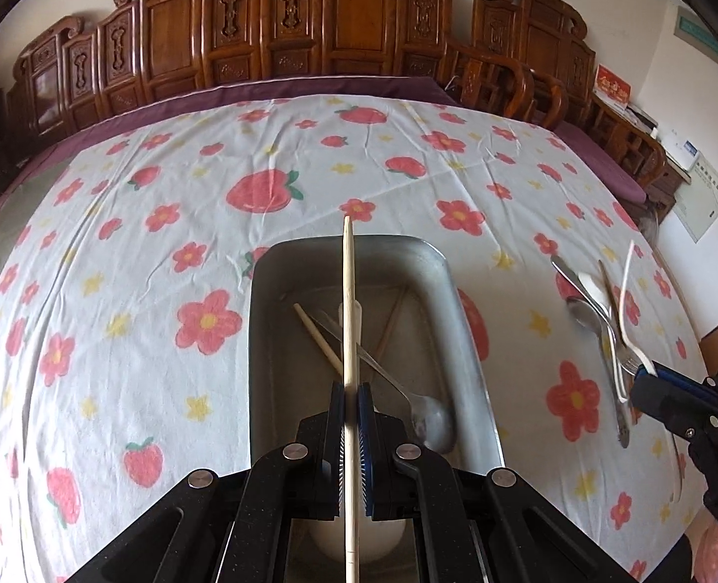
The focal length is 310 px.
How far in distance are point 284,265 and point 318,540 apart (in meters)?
0.174

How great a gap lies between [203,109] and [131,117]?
37.1cm

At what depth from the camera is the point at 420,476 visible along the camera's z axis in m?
0.066

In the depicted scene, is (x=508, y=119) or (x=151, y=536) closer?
(x=151, y=536)

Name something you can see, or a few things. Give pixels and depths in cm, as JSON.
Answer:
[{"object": "flowered desk", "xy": [128, 275], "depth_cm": 22.8}, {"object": "steel spoon", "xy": [426, 415], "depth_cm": 17.8}, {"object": "metal tray", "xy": [462, 328], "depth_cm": 16.9}, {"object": "pale wooden chopstick", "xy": [350, 301], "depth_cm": 13.8}]

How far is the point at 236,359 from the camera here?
7.74 inches

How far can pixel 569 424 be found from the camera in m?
0.185

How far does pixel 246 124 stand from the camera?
401 millimetres

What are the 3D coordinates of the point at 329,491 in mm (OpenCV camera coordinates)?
(-7, 51, 66)

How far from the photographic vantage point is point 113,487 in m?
0.127

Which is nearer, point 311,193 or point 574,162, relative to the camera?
point 311,193

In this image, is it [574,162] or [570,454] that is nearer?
[570,454]

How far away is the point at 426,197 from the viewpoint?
31.8 centimetres

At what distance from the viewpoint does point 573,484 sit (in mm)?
156

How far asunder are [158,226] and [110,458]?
0.749ft

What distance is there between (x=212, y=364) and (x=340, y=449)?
14.9 cm

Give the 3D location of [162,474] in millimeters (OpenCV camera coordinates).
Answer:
(-129, 117, 142)

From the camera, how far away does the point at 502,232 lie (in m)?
0.299
